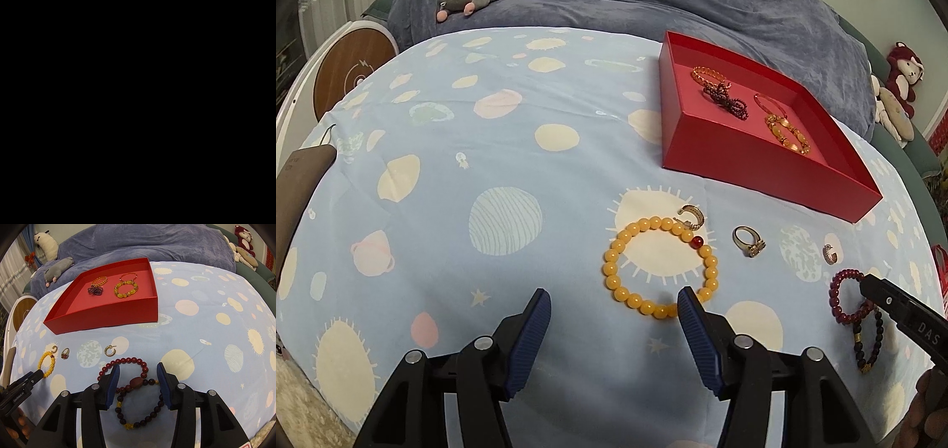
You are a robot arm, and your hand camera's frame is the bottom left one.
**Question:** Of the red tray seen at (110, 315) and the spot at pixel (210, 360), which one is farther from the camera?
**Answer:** the red tray seen at (110, 315)

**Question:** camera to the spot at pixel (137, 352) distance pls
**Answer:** 15.2 cm

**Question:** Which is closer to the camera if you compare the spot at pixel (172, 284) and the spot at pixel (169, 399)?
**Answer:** the spot at pixel (169, 399)

